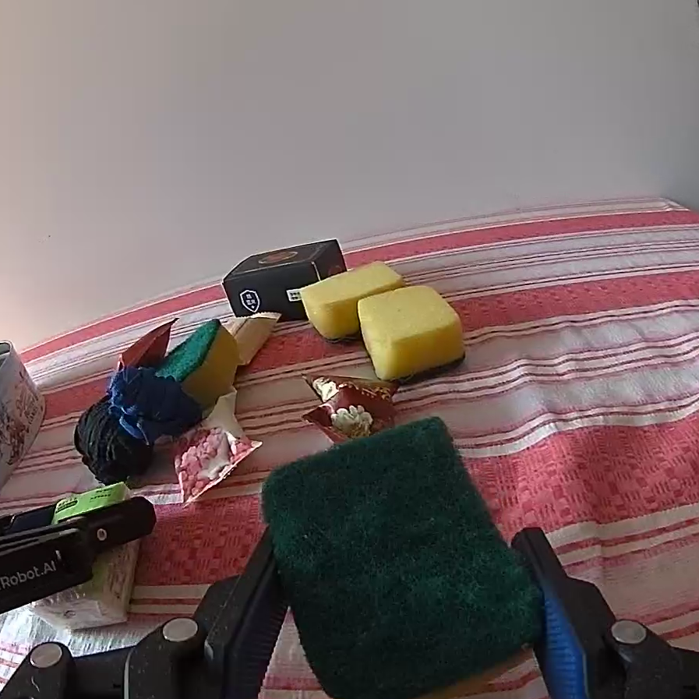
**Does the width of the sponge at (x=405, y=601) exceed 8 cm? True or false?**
False.

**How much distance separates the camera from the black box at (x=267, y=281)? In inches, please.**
~14.3 in.

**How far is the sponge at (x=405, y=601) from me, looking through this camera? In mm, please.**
~96 mm.

